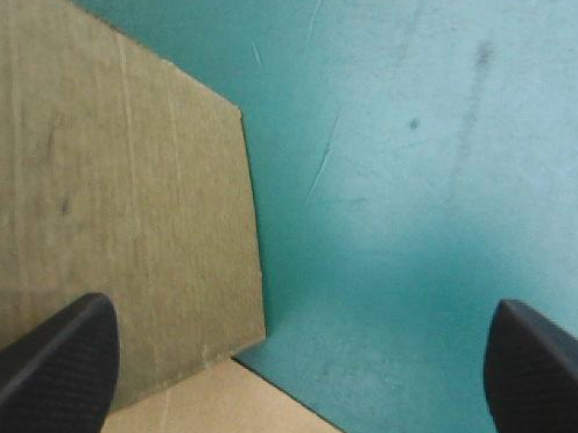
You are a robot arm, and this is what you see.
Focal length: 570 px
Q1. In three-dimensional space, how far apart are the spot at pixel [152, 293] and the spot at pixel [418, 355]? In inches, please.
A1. About 4.7 in

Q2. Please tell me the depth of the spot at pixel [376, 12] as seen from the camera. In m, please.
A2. About 0.235 m

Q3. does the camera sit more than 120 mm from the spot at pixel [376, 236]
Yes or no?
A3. Yes

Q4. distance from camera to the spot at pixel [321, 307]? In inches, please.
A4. About 9.4 in

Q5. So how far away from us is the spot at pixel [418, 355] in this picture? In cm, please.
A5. About 22.9 cm

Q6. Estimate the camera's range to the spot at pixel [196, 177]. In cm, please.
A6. About 19.2 cm

